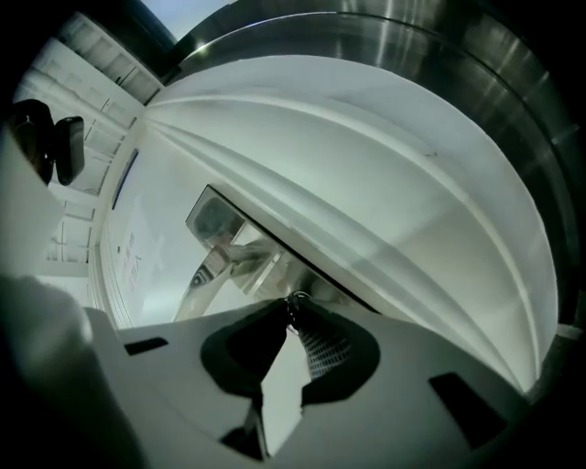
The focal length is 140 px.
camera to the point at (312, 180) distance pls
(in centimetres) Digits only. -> 10.4
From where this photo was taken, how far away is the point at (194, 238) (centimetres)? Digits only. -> 17.7
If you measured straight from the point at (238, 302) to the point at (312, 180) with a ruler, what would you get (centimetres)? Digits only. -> 15.4
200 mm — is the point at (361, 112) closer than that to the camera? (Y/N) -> Y
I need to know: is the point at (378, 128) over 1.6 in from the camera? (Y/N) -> Y
